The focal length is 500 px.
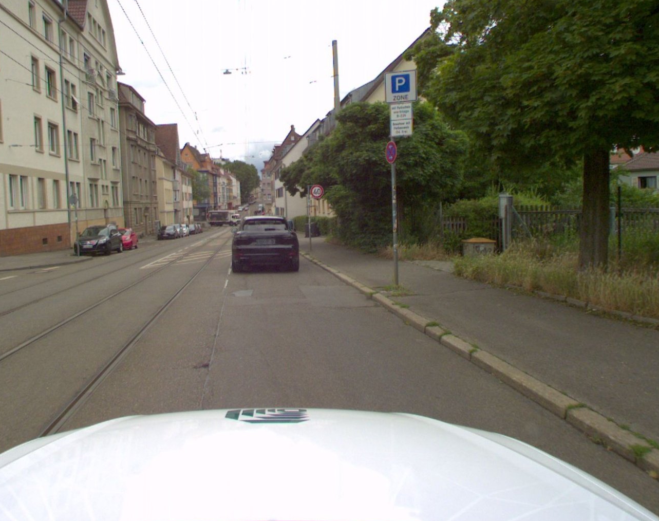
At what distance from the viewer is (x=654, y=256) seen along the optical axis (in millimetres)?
8358

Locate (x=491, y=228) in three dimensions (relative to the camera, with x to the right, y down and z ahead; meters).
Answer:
(4.89, -1.03, 16.29)

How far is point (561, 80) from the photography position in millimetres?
5642

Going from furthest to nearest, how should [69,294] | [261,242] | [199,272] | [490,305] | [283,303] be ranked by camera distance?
1. [199,272]
2. [261,242]
3. [69,294]
4. [283,303]
5. [490,305]

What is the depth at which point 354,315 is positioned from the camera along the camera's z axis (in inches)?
323

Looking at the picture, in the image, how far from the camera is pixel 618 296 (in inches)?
283

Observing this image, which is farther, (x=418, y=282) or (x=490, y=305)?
(x=418, y=282)

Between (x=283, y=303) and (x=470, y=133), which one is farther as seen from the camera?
(x=283, y=303)

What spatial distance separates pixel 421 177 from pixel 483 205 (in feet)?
7.24

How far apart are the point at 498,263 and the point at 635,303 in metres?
3.34

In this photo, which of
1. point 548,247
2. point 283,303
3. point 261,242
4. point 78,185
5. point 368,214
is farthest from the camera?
point 78,185

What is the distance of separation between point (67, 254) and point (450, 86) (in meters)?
21.9

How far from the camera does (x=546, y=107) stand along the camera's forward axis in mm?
6089

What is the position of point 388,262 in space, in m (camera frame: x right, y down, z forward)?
(1.63, 0.02, 15.32)

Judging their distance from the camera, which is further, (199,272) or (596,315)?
(199,272)

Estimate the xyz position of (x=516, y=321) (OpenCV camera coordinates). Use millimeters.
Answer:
(2384, 762, 7022)

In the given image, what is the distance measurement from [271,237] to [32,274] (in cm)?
892

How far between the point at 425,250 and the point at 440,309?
830cm

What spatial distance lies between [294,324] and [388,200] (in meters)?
13.0

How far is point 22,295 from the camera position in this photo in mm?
10678

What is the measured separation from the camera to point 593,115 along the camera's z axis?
5.76 m

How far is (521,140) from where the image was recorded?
22.3 feet

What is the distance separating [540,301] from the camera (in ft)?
27.1
